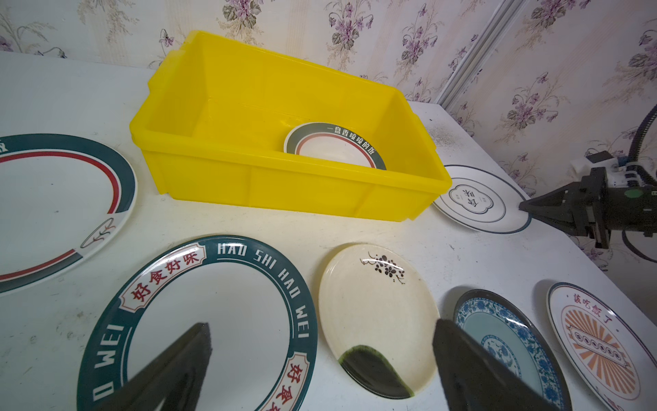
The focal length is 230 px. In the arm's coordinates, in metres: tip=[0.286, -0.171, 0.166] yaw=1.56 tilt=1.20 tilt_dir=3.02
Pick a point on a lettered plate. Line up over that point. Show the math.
Lettered plate: pixel (224, 281)
Where the gripper would land: (275, 382)
Gap right in the picture: about -0.063 m
Gap up in the picture: about 0.078 m
Picture right, in the arm's axes = (cos(yaw), sin(yaw)) = (cos(1.56), sin(1.56)) = (0.011, 1.000)
Picture up, in the arm's axes = (-sin(yaw), cos(yaw)) = (-1.000, 0.011)
Move = gap right * picture right + gap up * picture up = -0.063 * (0.011, 1.000) + 0.078 * (-1.000, 0.011) = (-0.079, -0.062) m
Goal = tip + move = (0.286, -0.171) + (-0.079, -0.062) = (0.207, -0.233) m
Distance to move = sqrt((-0.079)^2 + (-0.062)^2) = 0.100 m
Lined up already (within 0.02 m)? 0.100 >= 0.02, so no
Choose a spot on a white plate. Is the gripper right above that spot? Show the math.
White plate: pixel (379, 315)
Where the gripper would land: (275, 382)
Gap right in the picture: about 0.114 m
Gap up in the picture: about 0.061 m
Picture right, in the arm's axes = (cos(yaw), sin(yaw)) = (cos(1.56), sin(1.56)) = (0.011, 1.000)
Picture up, in the arm's axes = (-sin(yaw), cos(yaw)) = (-1.000, 0.011)
Move = gap right * picture right + gap up * picture up = 0.114 * (0.011, 1.000) + 0.061 * (-1.000, 0.011) = (-0.060, 0.115) m
Goal = tip + move = (0.286, -0.171) + (-0.060, 0.115) = (0.226, -0.056) m
Distance to move = sqrt((-0.060)^2 + 0.115^2) = 0.130 m
Lined up (within 0.02 m)? 0.130 >= 0.02, so no
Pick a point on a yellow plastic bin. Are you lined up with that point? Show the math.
Yellow plastic bin: pixel (231, 96)
Where the gripper would land: (275, 382)
Gap right in the picture: about -0.129 m
Gap up in the picture: about 0.382 m
Picture right, in the arm's axes = (cos(yaw), sin(yaw)) = (cos(1.56), sin(1.56)) = (0.011, 1.000)
Picture up, in the arm's axes = (-sin(yaw), cos(yaw)) = (-1.000, 0.011)
Move = gap right * picture right + gap up * picture up = -0.129 * (0.011, 1.000) + 0.382 * (-1.000, 0.011) = (-0.383, -0.125) m
Goal = tip + move = (0.286, -0.171) + (-0.383, -0.125) = (-0.097, -0.296) m
Distance to move = sqrt((-0.383)^2 + (-0.125)^2) = 0.403 m
Lined up (within 0.02 m)? 0.403 >= 0.02, so no
